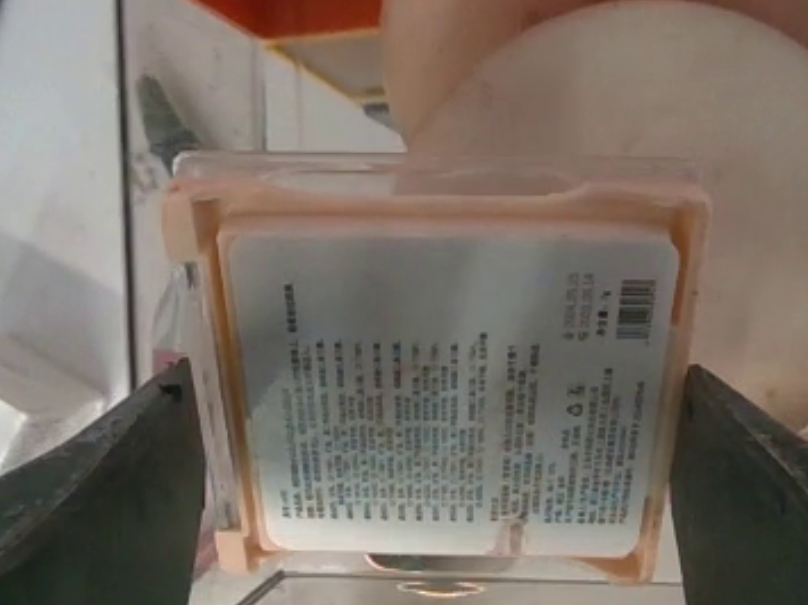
**Please check if the square peach compact near (454, 271)'s width goes beyond 4.1 cm. (Y/N)**
Y.

**what is distance of the square peach compact near (454, 271) to the camera
Answer in a sentence.**
The photo places the square peach compact near (454, 271) at a depth of 12 cm.

